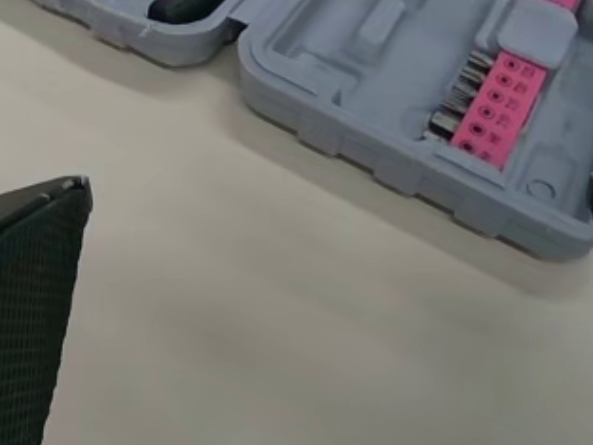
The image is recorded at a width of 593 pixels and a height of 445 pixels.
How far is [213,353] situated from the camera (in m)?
0.187

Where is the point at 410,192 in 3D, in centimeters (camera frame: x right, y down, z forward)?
(3.1, -0.9, 21.2)

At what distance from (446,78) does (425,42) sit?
0.015m

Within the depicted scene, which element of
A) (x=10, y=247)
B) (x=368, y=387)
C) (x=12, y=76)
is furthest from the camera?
(x=12, y=76)

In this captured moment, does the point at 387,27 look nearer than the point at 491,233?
No

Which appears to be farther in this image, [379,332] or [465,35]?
[465,35]

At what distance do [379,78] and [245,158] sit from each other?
49 mm

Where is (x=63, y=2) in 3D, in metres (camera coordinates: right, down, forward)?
(-0.074, -0.069, 0.229)

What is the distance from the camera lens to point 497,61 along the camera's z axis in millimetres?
230

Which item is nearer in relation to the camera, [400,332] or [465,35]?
[400,332]

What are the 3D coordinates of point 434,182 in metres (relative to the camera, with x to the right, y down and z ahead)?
(0.037, -0.011, 0.204)

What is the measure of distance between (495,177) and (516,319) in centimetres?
3.8

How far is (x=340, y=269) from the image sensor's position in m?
0.203

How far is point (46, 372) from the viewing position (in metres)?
0.088

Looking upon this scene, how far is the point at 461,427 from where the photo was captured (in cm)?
18.5

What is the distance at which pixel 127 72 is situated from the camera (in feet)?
0.753

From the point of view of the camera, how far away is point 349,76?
22.6cm

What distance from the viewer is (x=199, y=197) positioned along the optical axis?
0.683 feet

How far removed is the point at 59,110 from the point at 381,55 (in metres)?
0.100

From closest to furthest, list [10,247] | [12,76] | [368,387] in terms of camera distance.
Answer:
[10,247] → [368,387] → [12,76]

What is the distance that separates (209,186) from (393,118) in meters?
0.058

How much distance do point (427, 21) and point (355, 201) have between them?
73mm

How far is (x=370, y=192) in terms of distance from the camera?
0.218 metres
